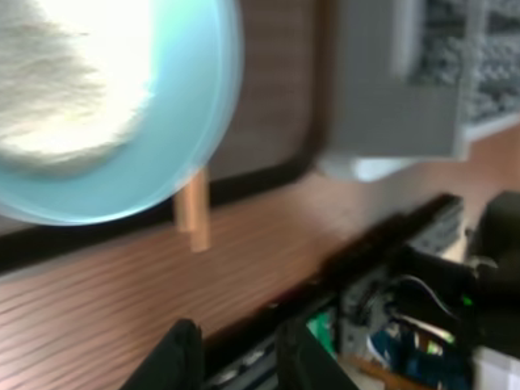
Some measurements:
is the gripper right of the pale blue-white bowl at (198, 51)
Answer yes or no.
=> Yes.
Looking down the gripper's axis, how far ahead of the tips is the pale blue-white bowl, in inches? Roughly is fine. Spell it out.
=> Five inches.
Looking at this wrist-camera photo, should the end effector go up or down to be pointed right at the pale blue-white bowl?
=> Up.
